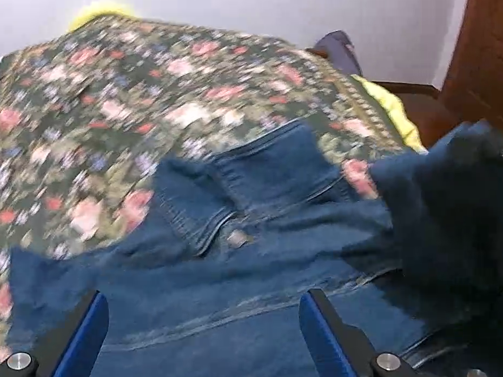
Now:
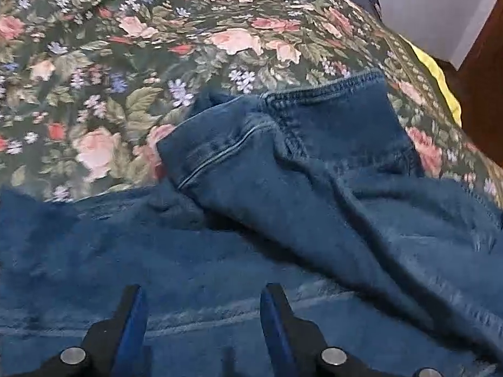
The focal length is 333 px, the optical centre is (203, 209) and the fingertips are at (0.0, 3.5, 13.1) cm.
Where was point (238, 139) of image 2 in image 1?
[188, 196]
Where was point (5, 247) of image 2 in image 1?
[16, 291]
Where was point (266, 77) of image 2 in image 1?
[213, 141]
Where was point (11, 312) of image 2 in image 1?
[20, 335]
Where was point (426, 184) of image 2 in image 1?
[358, 206]
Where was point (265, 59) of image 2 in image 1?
[212, 126]
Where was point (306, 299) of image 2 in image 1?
[245, 312]
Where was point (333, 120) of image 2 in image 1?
[267, 168]
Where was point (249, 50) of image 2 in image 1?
[200, 120]
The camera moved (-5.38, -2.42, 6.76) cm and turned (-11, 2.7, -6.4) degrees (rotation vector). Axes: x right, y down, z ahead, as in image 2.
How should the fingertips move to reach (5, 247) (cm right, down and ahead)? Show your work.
Same point in image 1: (16, 291)
Lens distortion: too large to triangulate
Estimated depth ≈ 18.8 cm
Right of the camera ≈ -12.9 cm
Down from the camera ≈ 2.5 cm
From the fingertips = (right, down, depth) - fingertips = (-12.9, 2.5, 18.8) - (0.0, 3.5, 13.1) = (-12.9, -1.0, 5.7) cm
Would closing now pinch that exact spot? no
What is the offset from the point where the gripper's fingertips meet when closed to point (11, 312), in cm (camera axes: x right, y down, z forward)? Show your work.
Same point in image 1: (20, 335)
Lens distortion: too large to triangulate
Estimated depth ≈ 17.8 cm
Right of the camera ≈ -12.2 cm
Down from the camera ≈ 6.5 cm
From the fingertips = (right, down, depth) - fingertips = (-12.2, 6.5, 17.8) - (0.0, 3.5, 13.1) = (-12.2, 3.0, 4.7) cm
Would closing now pinch that exact spot? no
